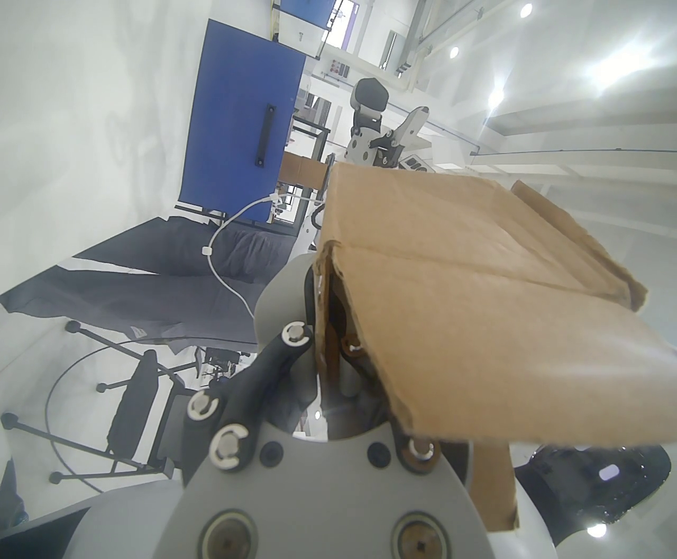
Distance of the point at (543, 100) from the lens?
411.3cm
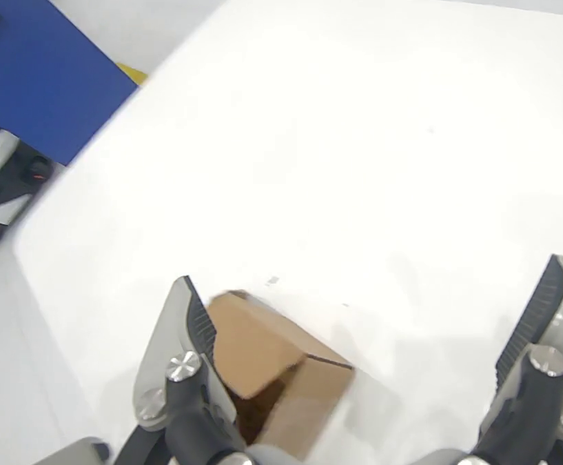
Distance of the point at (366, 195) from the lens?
30.4cm
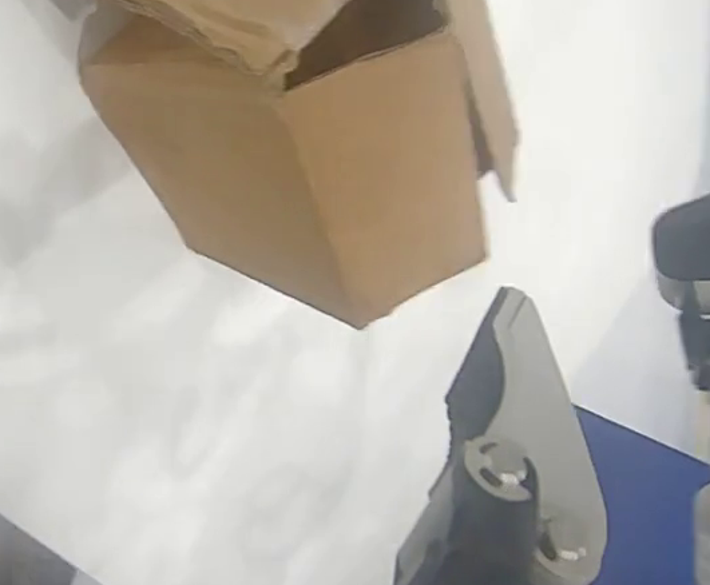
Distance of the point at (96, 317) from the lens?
20.9cm
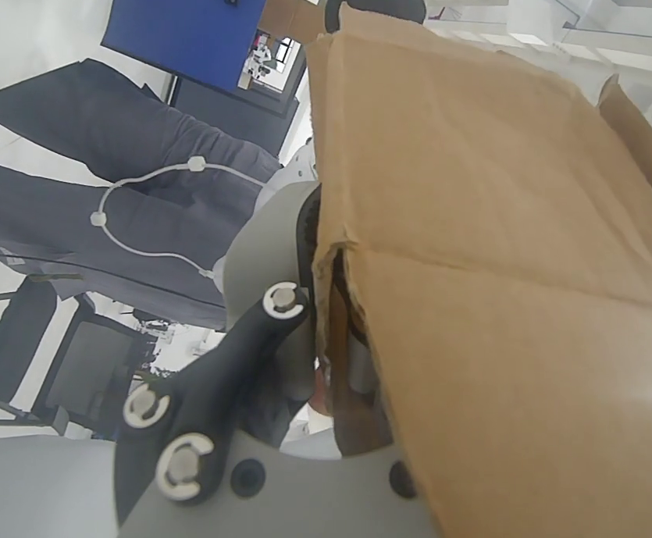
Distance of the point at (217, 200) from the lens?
78.6cm
